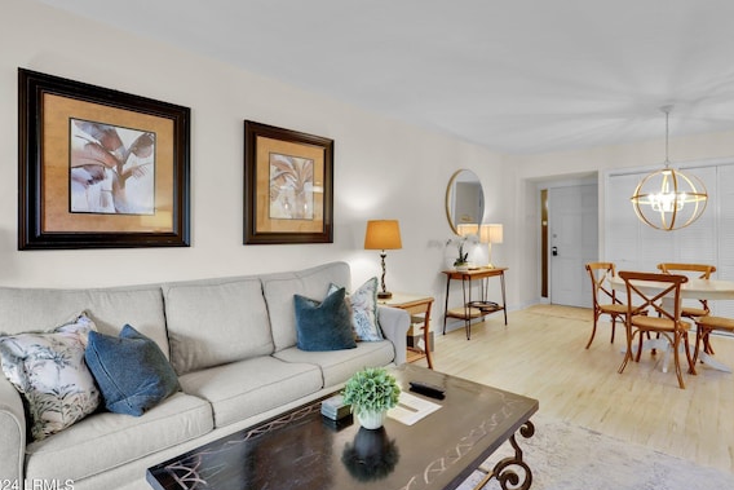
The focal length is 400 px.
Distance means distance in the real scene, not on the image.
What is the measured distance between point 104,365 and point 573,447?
240 centimetres

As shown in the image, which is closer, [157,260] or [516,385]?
[157,260]

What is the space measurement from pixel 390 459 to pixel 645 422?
81.2 inches

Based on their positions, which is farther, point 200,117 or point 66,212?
point 200,117

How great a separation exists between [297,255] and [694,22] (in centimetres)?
298

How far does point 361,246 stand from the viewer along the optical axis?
378cm

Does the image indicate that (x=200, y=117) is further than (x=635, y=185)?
No

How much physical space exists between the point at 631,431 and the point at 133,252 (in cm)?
320

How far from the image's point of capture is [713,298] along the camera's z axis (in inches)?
121

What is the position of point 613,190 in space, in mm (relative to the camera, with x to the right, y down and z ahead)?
(3249, -717, 5143)

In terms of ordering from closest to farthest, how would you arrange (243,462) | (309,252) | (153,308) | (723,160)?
1. (243,462)
2. (153,308)
3. (309,252)
4. (723,160)

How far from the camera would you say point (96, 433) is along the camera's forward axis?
160 cm

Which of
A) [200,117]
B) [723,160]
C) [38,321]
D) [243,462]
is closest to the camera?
[243,462]

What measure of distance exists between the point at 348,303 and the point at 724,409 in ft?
8.74

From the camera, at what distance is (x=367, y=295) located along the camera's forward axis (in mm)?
2955

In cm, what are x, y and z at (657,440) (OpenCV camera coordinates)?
(169, 113, 229)

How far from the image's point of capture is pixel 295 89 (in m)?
3.28

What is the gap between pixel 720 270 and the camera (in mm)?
4403

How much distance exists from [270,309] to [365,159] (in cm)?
179

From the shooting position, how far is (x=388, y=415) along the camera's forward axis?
1.70 m

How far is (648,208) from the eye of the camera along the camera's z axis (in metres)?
4.91

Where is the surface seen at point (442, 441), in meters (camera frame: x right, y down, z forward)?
(0.28, 0.73, 1.50)

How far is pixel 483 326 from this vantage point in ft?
16.5
